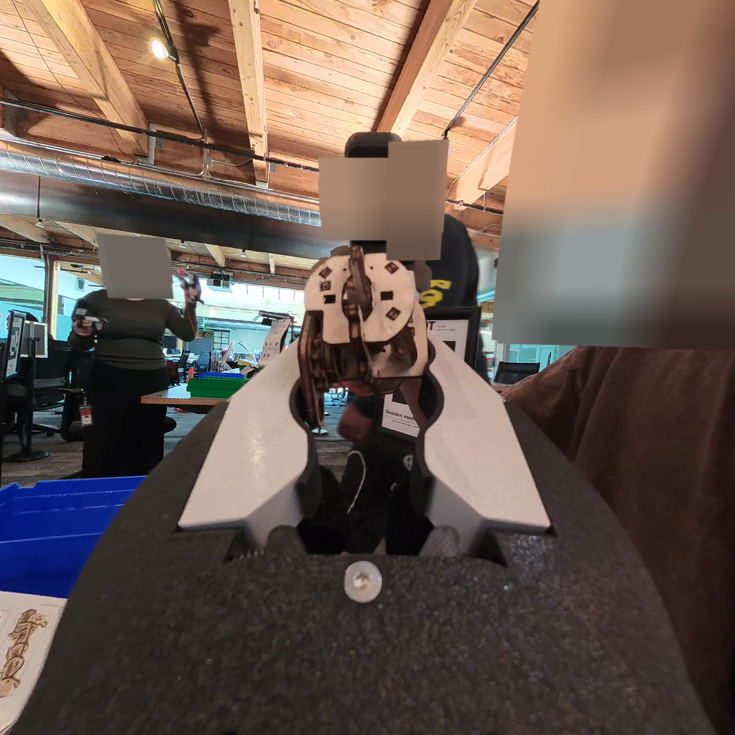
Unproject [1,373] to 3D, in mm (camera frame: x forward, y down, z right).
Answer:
(1332, 27, -1580)

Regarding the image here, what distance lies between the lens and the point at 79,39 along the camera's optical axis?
2238 millimetres

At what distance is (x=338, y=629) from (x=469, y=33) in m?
3.42

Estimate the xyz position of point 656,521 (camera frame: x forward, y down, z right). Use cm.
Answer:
(23.2, 11.6, 21.8)

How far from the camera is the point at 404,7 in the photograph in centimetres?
212.8

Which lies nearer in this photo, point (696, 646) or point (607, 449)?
point (696, 646)

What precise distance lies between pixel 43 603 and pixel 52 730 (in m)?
0.47

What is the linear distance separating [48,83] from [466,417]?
496.4cm

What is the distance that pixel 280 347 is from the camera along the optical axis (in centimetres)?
260.9

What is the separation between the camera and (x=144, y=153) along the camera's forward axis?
10.898ft

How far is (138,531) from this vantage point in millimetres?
60

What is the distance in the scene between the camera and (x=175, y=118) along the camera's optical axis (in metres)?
3.28

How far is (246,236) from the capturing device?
403.8 centimetres

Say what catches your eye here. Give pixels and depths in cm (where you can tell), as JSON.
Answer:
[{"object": "blue bin", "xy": [51, 529]}, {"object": "wooden model", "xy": [358, 325], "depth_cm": 9.1}, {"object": "printed sheet", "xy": [20, 644], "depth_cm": 31.1}]

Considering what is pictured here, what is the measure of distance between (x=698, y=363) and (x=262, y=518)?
34.0 centimetres

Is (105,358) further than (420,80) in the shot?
No

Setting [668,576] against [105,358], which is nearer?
[668,576]

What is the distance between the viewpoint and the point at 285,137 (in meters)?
3.45
